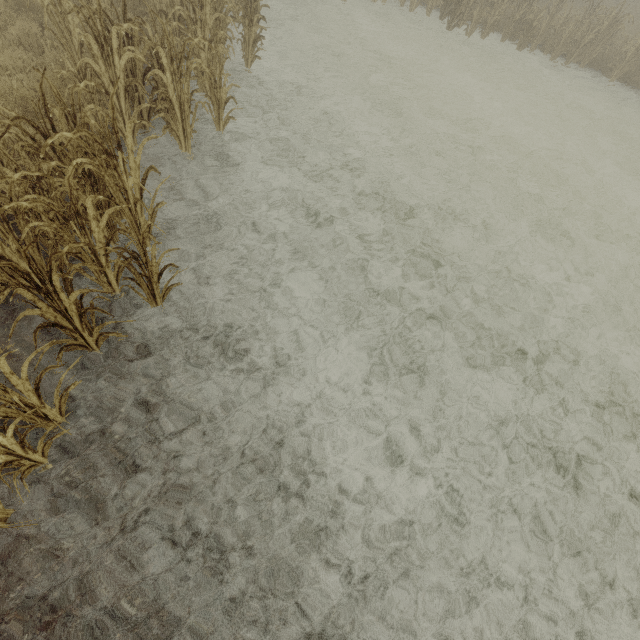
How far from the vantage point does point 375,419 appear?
13.2 ft

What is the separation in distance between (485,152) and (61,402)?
1037 cm

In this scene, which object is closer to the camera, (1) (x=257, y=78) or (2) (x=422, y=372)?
(2) (x=422, y=372)

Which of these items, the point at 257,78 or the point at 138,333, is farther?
the point at 257,78

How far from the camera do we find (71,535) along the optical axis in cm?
284

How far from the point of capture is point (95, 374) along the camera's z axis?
3.57m

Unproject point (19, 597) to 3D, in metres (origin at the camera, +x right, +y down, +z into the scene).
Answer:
(-2.42, 2.24, 2.58)

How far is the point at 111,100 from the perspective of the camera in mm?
3004

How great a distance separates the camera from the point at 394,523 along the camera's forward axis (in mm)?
3457

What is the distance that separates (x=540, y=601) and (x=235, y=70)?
11.0m

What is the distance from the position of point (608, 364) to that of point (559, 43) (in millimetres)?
14338

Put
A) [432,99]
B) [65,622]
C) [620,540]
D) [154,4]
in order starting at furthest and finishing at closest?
1. [432,99]
2. [154,4]
3. [620,540]
4. [65,622]

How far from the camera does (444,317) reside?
518cm

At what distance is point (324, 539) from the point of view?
3238 mm

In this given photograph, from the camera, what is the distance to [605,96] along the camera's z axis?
12.5 m

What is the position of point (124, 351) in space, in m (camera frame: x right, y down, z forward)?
(-2.30, 0.37, 3.77)

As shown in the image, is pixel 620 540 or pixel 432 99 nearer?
pixel 620 540

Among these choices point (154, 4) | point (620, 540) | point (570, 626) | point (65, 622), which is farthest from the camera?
point (154, 4)

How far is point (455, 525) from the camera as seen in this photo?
358cm

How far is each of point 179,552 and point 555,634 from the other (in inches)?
151

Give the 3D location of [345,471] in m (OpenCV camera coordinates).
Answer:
(0.29, 1.71, 3.62)

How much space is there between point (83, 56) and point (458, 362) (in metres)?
8.29

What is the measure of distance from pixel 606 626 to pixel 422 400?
2.86 m
